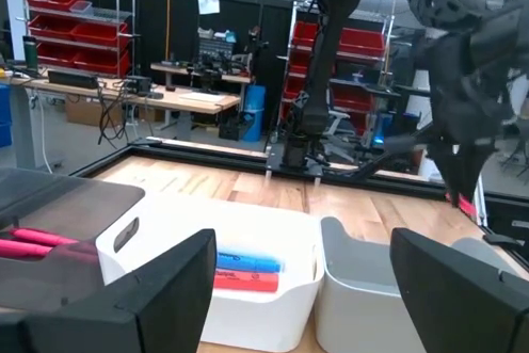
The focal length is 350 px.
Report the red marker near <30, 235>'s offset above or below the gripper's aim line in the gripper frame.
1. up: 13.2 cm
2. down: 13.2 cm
2. down: 13.2 cm
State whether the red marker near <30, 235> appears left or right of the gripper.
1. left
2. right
1. left
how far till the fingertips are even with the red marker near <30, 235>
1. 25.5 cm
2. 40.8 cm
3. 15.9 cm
1. 25.5 cm
